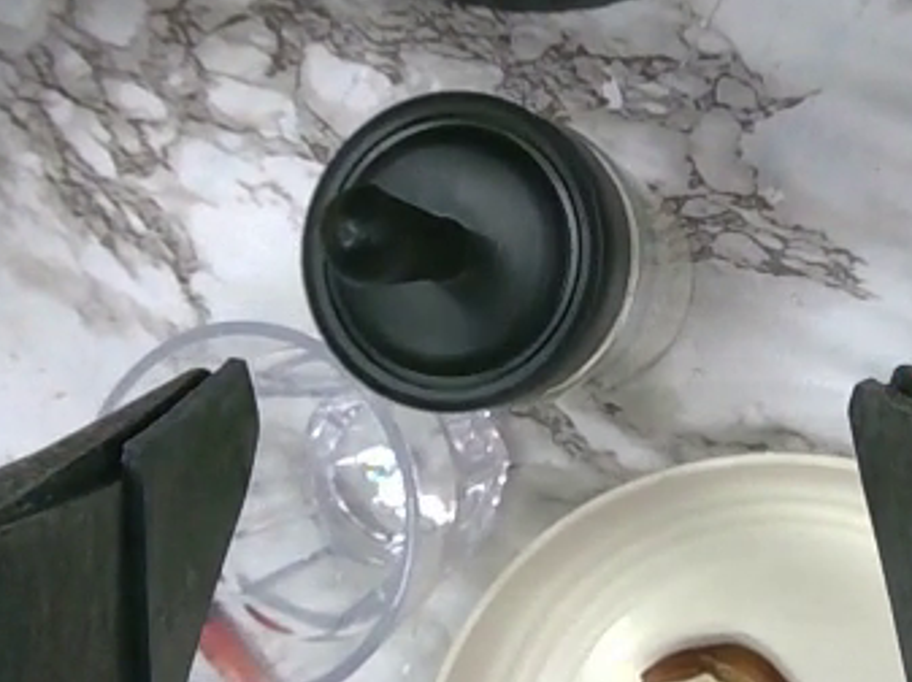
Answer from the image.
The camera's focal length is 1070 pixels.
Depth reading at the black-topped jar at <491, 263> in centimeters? About 19.7 centimetres
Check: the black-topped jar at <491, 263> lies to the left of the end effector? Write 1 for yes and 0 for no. 1
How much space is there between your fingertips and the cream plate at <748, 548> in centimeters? About 15.3 centimetres
